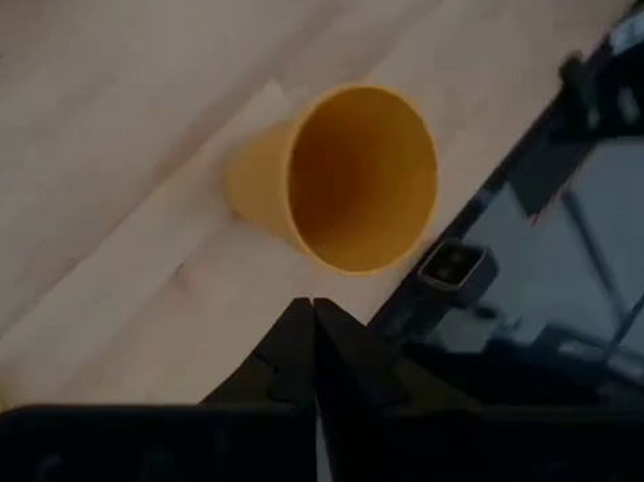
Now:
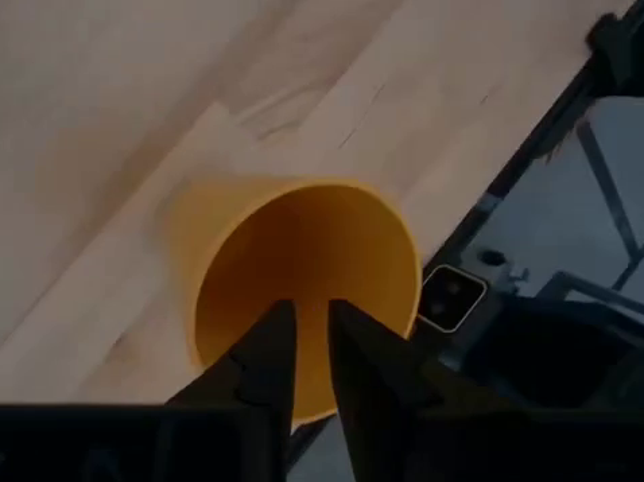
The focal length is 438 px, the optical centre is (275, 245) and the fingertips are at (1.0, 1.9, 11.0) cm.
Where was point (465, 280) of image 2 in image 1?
[466, 250]
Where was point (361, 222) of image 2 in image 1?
[389, 130]
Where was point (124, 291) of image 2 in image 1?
[186, 226]
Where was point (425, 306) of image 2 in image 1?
[433, 269]
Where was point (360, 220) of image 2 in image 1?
[387, 127]
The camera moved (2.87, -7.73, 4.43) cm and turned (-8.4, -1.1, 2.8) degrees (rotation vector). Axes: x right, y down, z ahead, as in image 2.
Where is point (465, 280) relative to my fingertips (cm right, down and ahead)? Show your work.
Match in image 1: (466, 250)
Lens distortion: small
Without the rotation = (466, 250) rotated by (8.4, 1.1, -2.8) degrees = (477, 175)
Parallax in y = 175 − 280 = -105 px
Pixels from centre = 175 − 245 = -70 px
Depth = (focal length × move down − pixels from centre × move ahead) ÷ parallax = (438 × (-7.73) − (-70) × 4.43) ÷ (-105) = (-3385.74 − (-310.1)) ÷ (-105) = -3075.64 ÷ (-105) = 29.3 cm
Right of the camera = (x − centre x) × depth ÷ focal length = (465 − 275) × 29.3 ÷ 438 = 12.7 cm
Down from the camera = (y − centre y) × depth ÷ focal length = (280 − 245) × 29.3 ÷ 438 = 2.3 cm
Offset = (right, down, depth) − fingertips = (12.7, 2.3, 29.3) − (1.0, 1.9, 11.0) = (11.7, 0.4, 18.3) cm
Is that point where the fingertips would close? no
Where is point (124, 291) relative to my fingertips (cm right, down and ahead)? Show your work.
Match in image 1: (186, 226)
Lens distortion: small
Without the rotation = (186, 226) rotated by (8.4, 1.1, -2.8) degrees = (191, 165)
Parallax in y = 165 − 291 = -126 px
Pixels from centre = 165 − 245 = -80 px
Depth = (focal length × move down − pixels from centre × move ahead) ÷ parallax = (438 × (-7.73) − (-80) × 4.43) ÷ (-126) = (-3385.74 − (-354.4)) ÷ (-126) = -3031.34 ÷ (-126) = 24.1 cm
Right of the camera = (x − centre x) × depth ÷ focal length = (124 − 275) × 24.1 ÷ 438 = -8.3 cm
Down from the camera = (y − centre y) × depth ÷ focal length = (291 − 245) × 24.1 ÷ 438 = 2.5 cm
Offset = (right, down, depth) − fingertips = (-8.3, 2.5, 24.1) − (1.0, 1.9, 11.0) = (-9.3, 0.6, 13.1) cm
Is that point where the fingertips would close? no
